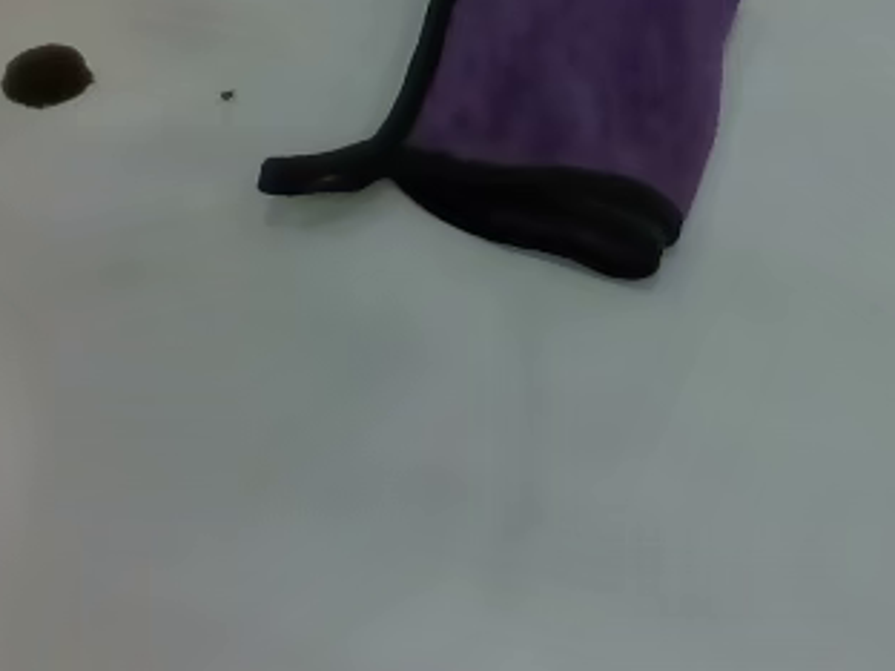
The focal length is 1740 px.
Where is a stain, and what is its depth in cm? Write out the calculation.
Pixel: (47, 78)
Edge pixels: (5, 89), (84, 63)
Span in pixels = √((84 - 5)² + (89 - 63)²) = 83 px
Actual span ≈ 2.6 cm
Distance = focal length · actual span / span in pixels = 1740 · 2.6 / 83 = 54.5 cm
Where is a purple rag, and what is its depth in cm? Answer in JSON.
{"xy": [552, 124], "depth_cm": 56.4}
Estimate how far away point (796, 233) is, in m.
0.56
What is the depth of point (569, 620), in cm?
48.9
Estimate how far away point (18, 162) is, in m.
0.56
